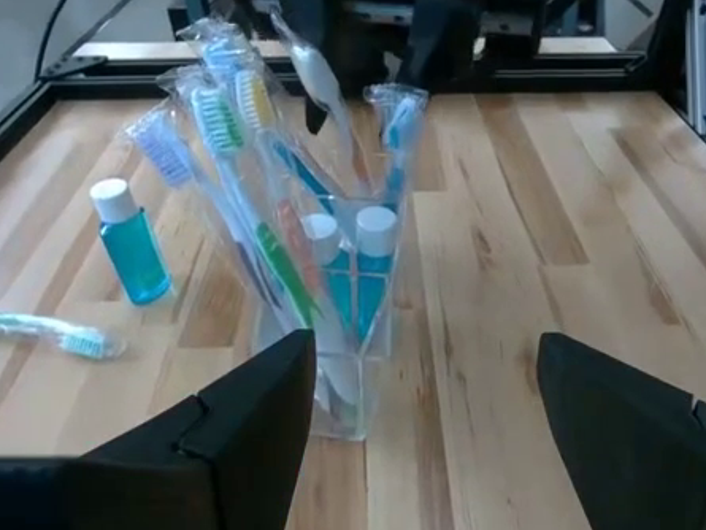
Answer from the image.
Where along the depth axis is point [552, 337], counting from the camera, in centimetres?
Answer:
Looks like 10.2 cm.
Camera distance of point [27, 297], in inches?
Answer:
About 15.4 in from the camera.
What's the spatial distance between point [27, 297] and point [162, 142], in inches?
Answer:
9.1 in
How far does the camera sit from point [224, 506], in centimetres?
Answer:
It's about 6.1 cm away.
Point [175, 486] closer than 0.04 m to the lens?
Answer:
No.
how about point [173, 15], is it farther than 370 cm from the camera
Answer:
No.
